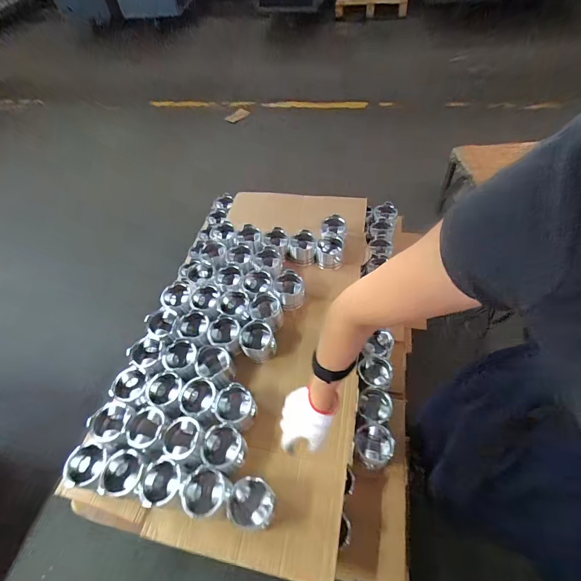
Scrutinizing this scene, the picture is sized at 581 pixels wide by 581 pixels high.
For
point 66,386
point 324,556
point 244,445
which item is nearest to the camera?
point 324,556

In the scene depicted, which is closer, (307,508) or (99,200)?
(307,508)

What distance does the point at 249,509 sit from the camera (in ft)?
2.347

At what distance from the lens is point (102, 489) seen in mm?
717

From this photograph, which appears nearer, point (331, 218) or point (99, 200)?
point (331, 218)

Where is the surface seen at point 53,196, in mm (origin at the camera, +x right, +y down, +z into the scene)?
(-1243, -495, 1759)

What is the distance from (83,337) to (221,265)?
1.303 m

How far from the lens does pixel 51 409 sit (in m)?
1.785

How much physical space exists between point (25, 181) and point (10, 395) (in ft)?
3.544

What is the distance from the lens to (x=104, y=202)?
1765 millimetres

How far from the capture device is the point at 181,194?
1759 millimetres

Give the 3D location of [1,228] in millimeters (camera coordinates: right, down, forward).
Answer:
(-1443, -309, 1674)

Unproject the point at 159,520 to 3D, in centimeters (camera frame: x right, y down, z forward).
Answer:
(-29.4, 51.6, 75.3)

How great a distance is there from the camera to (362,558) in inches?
30.98

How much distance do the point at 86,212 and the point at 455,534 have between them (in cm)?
209.0

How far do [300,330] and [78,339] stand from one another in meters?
1.512

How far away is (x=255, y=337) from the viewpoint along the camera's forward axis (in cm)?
95.1

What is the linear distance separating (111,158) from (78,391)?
4.191ft

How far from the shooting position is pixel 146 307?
204.8 centimetres

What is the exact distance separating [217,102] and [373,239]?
1792mm

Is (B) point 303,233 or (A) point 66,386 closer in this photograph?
(B) point 303,233

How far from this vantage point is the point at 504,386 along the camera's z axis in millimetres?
510

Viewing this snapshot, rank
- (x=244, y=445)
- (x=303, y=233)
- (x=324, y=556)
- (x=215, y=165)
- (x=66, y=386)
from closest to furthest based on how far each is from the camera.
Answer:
(x=324, y=556)
(x=244, y=445)
(x=303, y=233)
(x=215, y=165)
(x=66, y=386)
